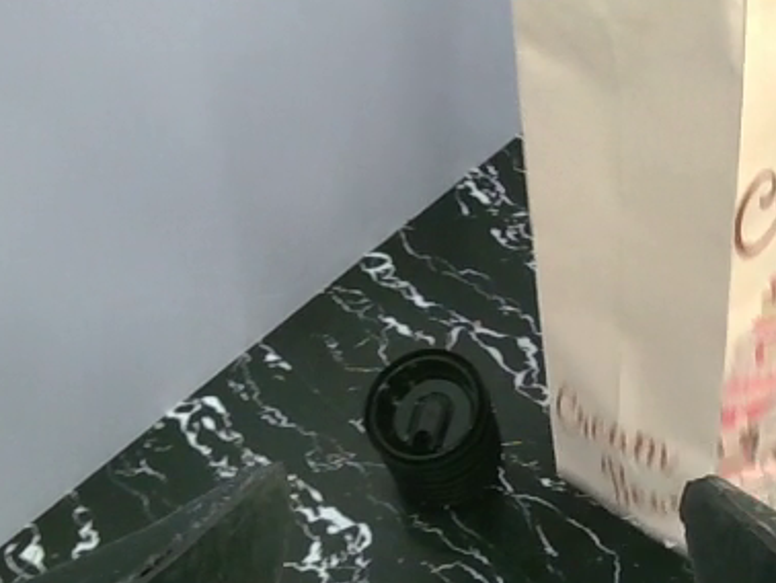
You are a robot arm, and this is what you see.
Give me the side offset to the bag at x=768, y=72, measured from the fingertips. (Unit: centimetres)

It comes to 8.4 centimetres right.

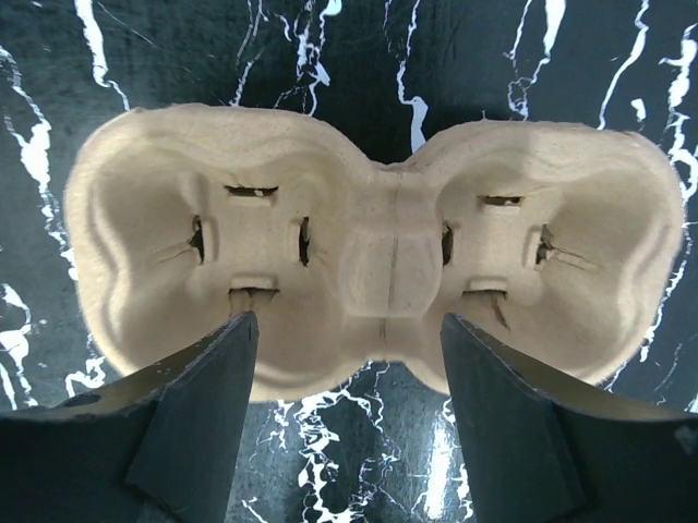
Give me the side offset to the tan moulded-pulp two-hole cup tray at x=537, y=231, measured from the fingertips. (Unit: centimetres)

It comes to 8.5 centimetres right.

